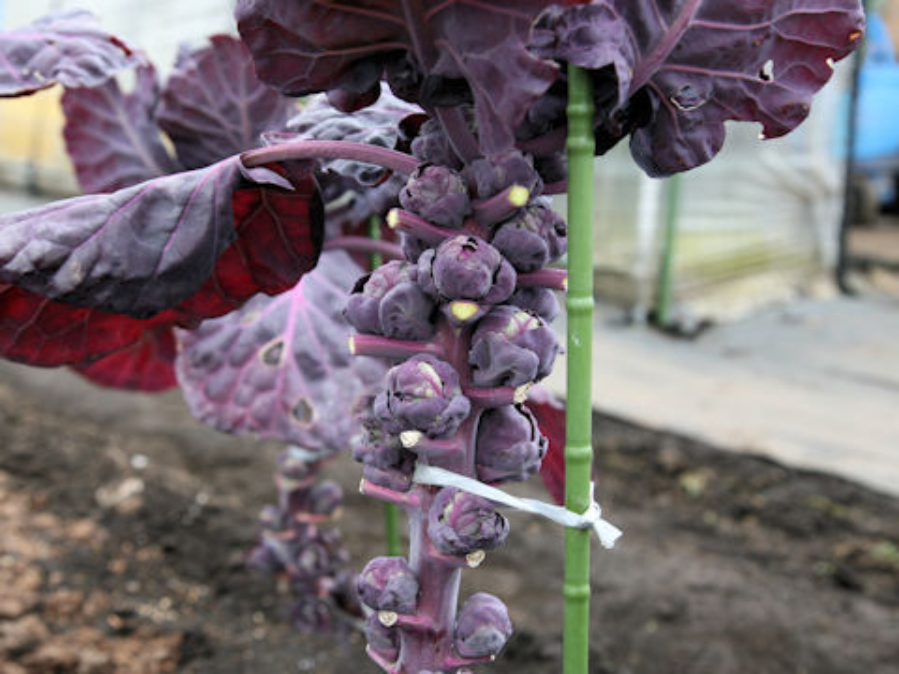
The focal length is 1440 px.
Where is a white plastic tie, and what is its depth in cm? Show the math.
Position in the image: (525, 502)
Opposite edges: (416, 470), (620, 532)
Apparent size = √((620 − 416)² + (532 − 470)²) = 213 px
Actual size ≈ 8.8 cm
Distance from the camera = focal length × actual size / apparent size = 1440 × 8.8 / 213 = 59.5 cm
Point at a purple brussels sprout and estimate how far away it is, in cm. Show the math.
Position in the image: (422, 397)
Opposite edges: (375, 399), (465, 397)
Apparent size = √((465 − 375)² + (399 − 397)²) = 90 px
Actual size ≈ 3.6 cm
Distance from the camera = focal length × actual size / apparent size = 1440 × 3.6 / 90 = 57.6 cm
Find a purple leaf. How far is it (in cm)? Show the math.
Position in the image: (281, 364)
Opposite edges: (191, 409), (349, 330)
Apparent size = √((349 − 191)² + (409 − 330)²) = 177 px
Actual size ≈ 10.3 cm
Distance from the camera = focal length × actual size / apparent size = 1440 × 10.3 / 177 = 83.8 cm
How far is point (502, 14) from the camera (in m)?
0.533
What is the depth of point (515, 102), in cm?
53.5
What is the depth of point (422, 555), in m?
0.622
